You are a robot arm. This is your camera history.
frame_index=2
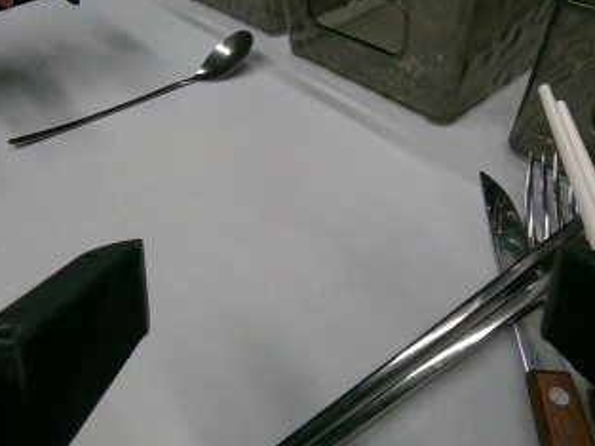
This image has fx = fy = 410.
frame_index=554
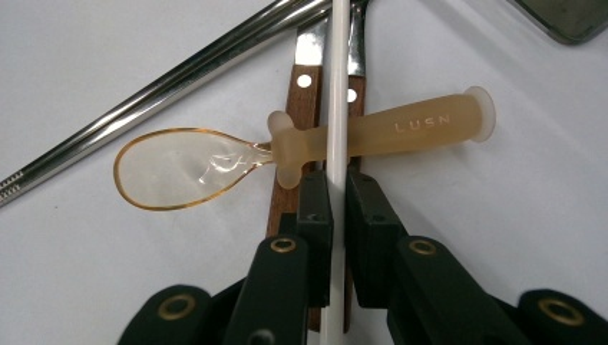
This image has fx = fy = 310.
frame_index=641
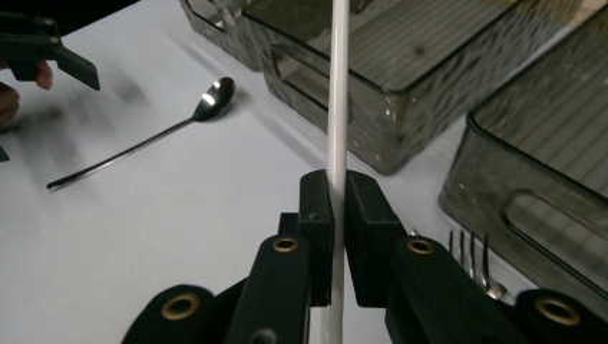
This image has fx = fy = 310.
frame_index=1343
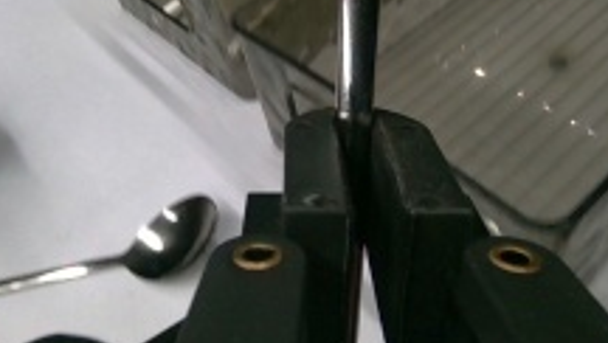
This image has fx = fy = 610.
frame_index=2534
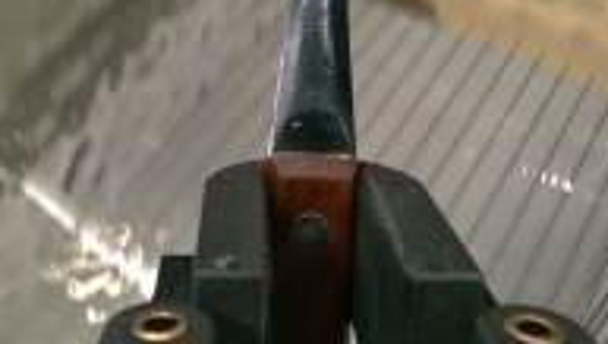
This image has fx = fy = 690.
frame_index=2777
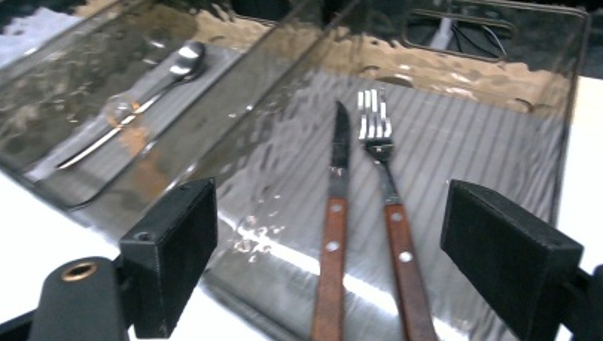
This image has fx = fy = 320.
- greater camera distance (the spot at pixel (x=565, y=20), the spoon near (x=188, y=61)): spoon near (x=188, y=61)
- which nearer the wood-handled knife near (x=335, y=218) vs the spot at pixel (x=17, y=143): wood-handled knife near (x=335, y=218)
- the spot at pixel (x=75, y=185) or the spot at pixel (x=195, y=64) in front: spot at pixel (x=75, y=185)
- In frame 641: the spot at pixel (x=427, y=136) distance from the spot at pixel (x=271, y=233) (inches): 4.9
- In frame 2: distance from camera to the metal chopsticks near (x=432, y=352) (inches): 5.9
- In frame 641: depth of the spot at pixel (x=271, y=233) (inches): 8.2
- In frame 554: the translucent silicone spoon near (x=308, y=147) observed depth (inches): 4.3
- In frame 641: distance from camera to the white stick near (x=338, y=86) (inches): 4.0
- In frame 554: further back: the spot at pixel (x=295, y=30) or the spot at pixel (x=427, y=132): spot at pixel (x=295, y=30)
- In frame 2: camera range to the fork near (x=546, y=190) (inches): 7.6
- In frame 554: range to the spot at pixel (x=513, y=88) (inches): 5.2
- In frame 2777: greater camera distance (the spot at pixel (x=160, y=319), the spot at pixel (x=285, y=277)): spot at pixel (x=285, y=277)
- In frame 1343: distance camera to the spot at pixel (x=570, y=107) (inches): 11.1
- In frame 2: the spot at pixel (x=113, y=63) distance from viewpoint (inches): 13.7
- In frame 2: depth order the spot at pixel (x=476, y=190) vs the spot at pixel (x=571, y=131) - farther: spot at pixel (x=476, y=190)
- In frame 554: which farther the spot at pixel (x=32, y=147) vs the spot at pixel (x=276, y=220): spot at pixel (x=32, y=147)
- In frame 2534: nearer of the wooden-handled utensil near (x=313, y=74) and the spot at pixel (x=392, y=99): wooden-handled utensil near (x=313, y=74)
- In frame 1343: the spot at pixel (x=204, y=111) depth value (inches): 12.9
